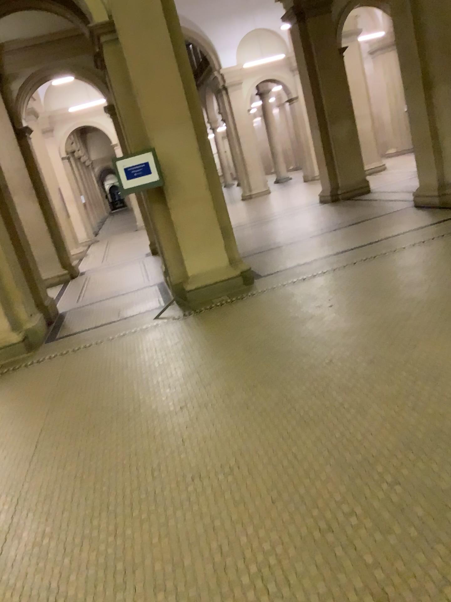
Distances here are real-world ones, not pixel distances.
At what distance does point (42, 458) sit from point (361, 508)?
2.01 m

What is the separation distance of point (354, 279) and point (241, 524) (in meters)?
3.35

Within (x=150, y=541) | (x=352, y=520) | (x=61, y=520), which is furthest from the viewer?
(x=61, y=520)

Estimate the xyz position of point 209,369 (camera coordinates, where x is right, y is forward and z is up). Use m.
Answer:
(-0.12, 3.81, -0.57)

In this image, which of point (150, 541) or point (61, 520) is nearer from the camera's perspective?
point (150, 541)

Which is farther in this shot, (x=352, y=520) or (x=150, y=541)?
(x=150, y=541)

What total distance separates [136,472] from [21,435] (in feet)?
4.14

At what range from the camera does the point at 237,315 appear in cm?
495

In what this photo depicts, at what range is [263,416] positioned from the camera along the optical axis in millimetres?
2904

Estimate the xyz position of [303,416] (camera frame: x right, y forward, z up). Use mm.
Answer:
(440, 2785, -680)

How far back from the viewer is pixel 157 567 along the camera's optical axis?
1972 mm

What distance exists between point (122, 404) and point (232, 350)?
39.2 inches

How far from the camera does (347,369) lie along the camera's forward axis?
319cm

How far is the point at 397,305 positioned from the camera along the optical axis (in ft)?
13.3

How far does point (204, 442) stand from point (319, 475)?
2.50 feet

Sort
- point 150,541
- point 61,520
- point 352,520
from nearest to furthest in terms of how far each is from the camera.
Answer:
point 352,520
point 150,541
point 61,520

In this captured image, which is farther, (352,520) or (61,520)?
(61,520)

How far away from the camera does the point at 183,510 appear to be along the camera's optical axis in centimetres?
226

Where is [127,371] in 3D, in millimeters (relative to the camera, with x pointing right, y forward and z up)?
(-826, 4223, -653)

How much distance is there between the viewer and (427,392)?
267 cm

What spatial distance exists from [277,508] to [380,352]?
1.52m

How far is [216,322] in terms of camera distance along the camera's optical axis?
4.92 meters

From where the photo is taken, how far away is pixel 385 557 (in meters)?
1.74
